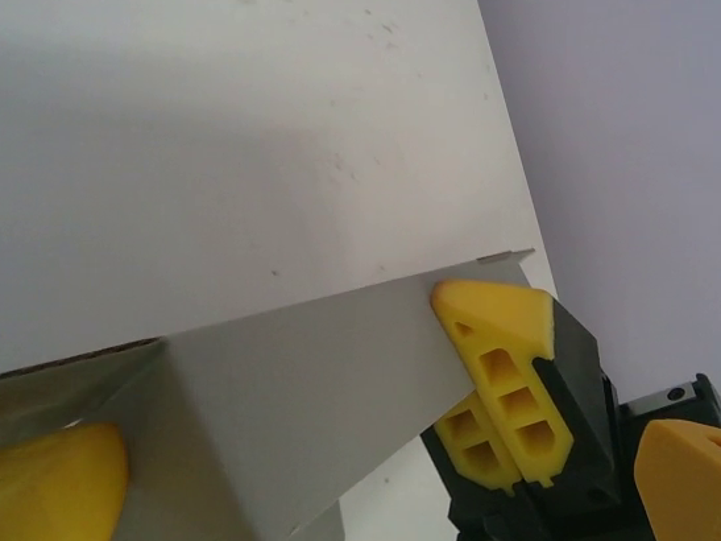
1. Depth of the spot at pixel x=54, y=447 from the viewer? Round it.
about 3 inches
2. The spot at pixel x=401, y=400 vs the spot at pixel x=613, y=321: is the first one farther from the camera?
no
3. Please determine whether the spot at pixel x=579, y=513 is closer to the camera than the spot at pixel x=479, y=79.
yes
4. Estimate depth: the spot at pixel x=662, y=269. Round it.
about 26 inches
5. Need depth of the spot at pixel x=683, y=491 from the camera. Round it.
about 3 inches
